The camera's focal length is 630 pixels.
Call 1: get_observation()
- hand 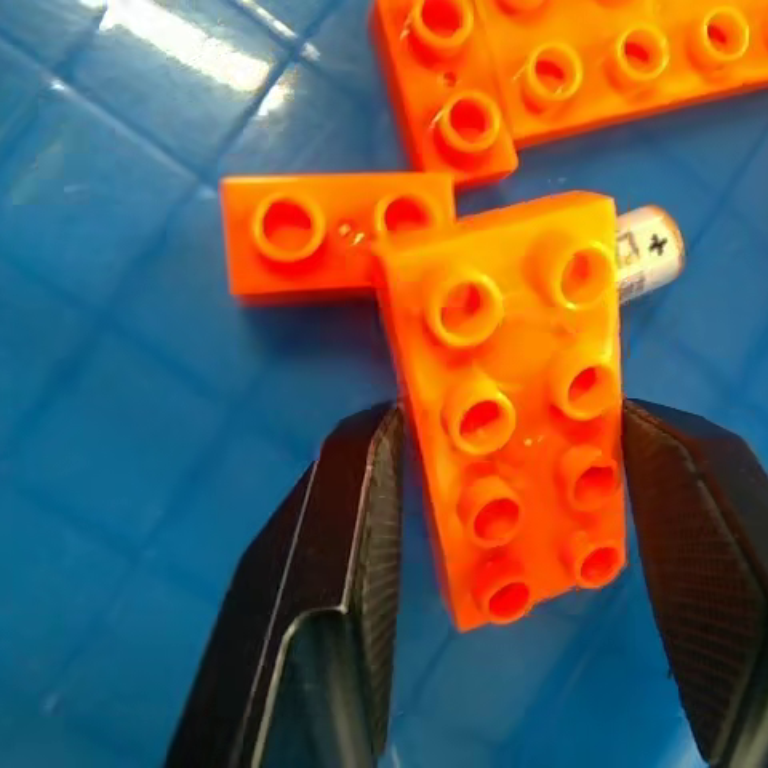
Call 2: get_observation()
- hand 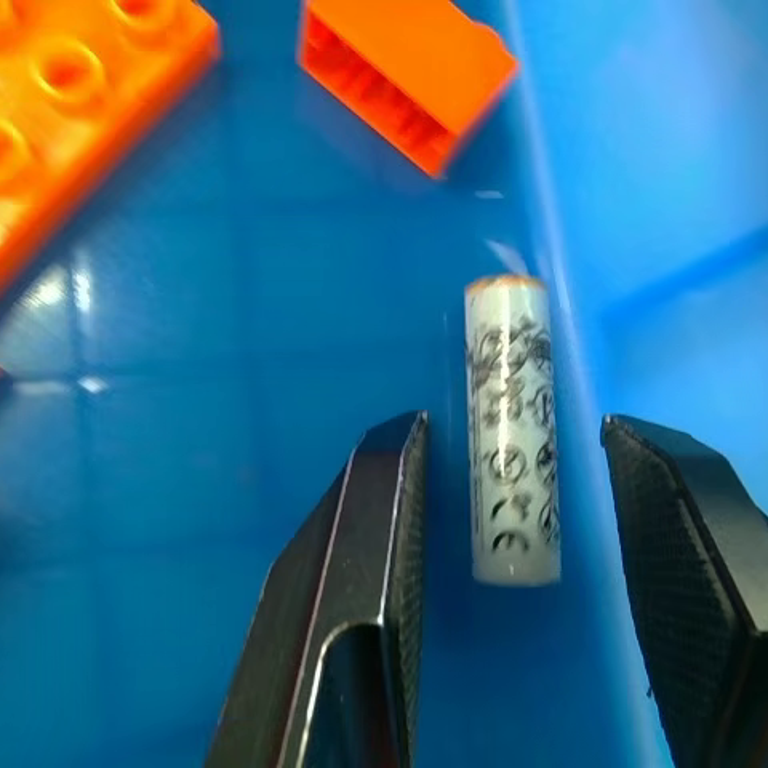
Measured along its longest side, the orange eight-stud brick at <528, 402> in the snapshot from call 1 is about 0.058m.
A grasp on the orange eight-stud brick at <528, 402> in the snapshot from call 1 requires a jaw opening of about 0.031m.
